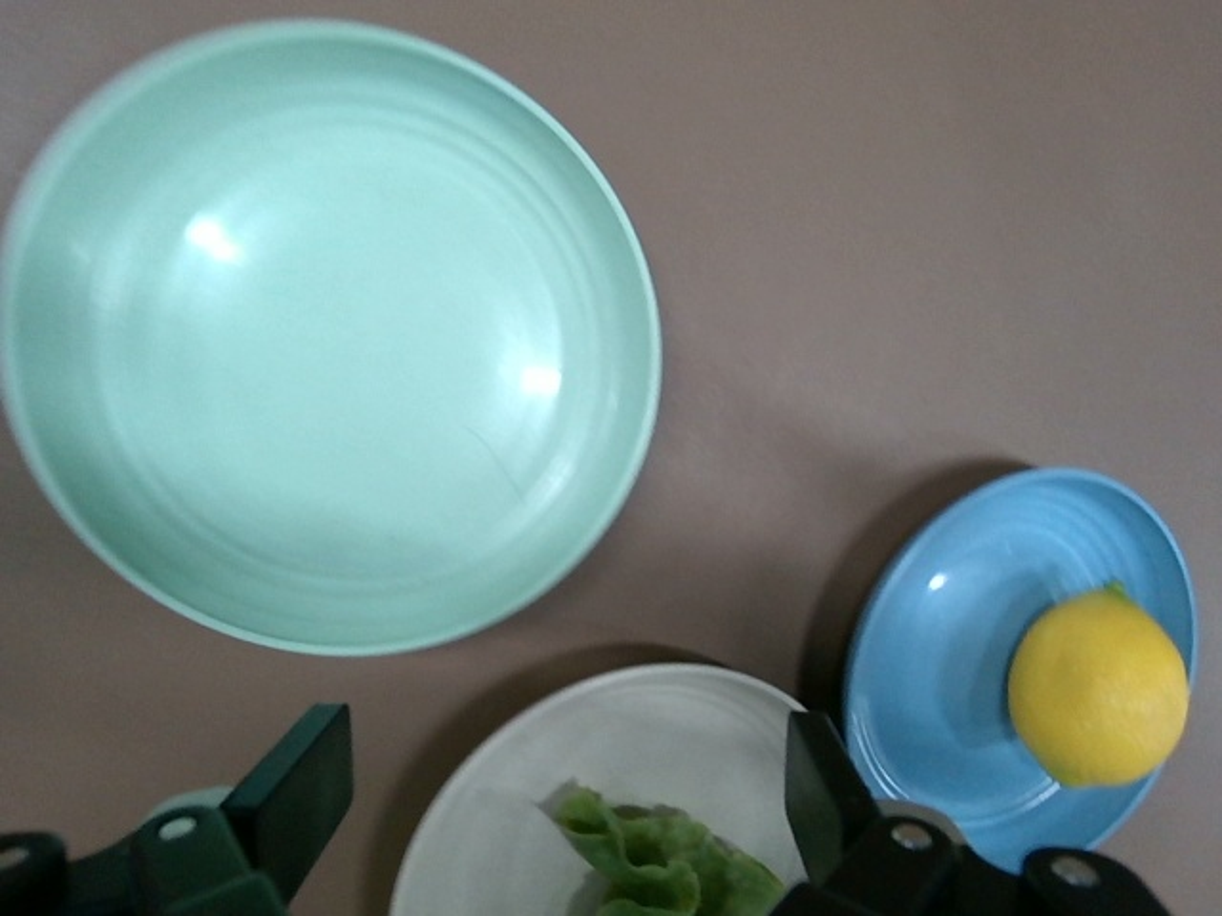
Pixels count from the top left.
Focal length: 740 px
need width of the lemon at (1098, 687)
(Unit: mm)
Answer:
75 millimetres
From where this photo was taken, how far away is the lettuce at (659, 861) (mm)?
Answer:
290 millimetres
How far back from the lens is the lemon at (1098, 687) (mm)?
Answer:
308 millimetres
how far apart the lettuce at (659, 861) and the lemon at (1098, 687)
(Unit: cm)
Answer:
19.7 centimetres
